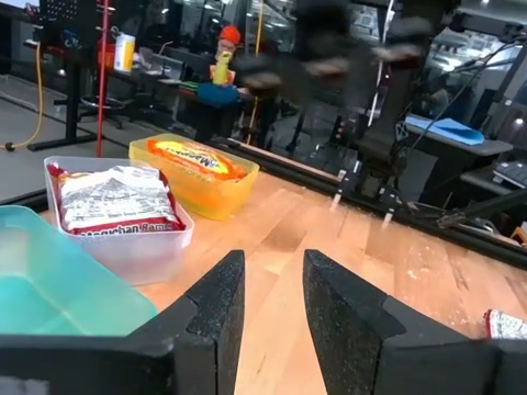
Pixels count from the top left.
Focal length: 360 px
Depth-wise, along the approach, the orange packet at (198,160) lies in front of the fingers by 0.417 meters.
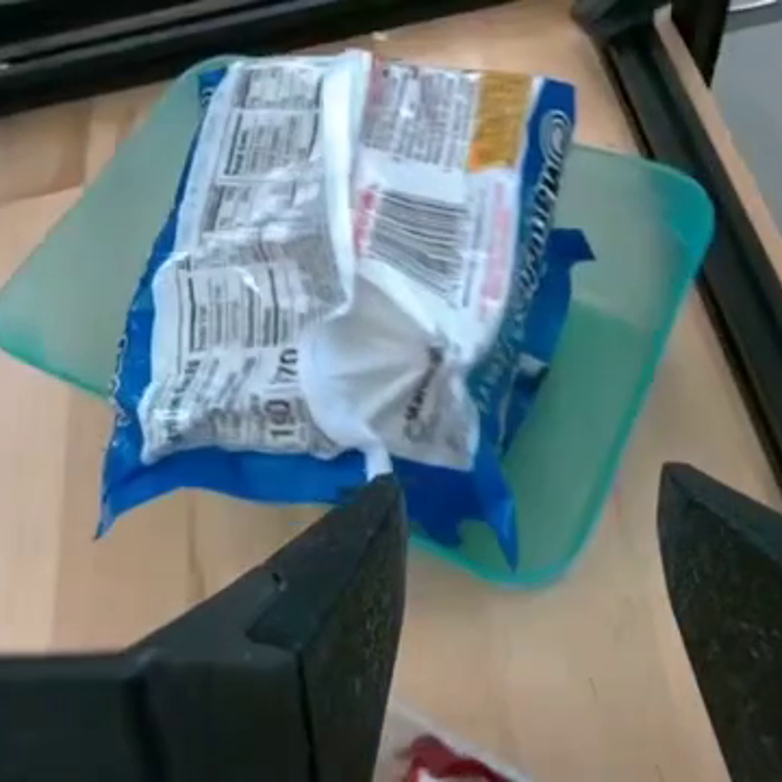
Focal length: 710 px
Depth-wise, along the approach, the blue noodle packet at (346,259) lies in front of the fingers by 0.067 meters.
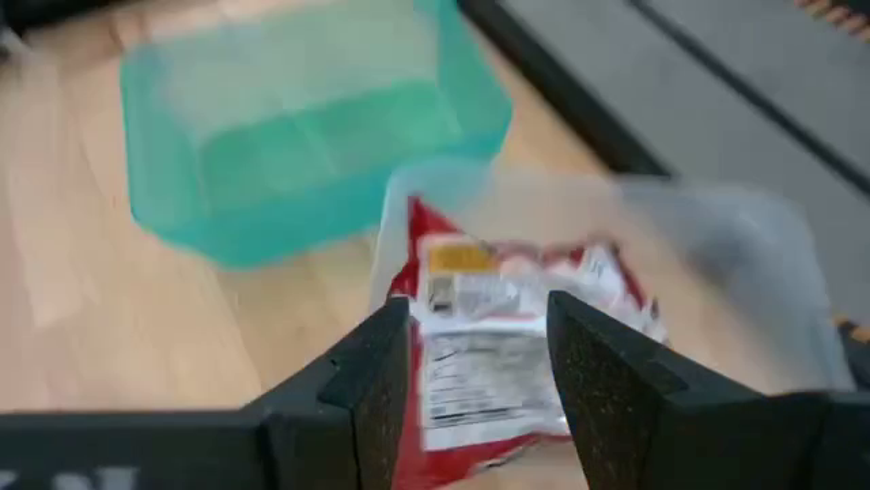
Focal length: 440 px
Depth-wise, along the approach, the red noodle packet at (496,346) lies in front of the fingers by 0.049 meters.
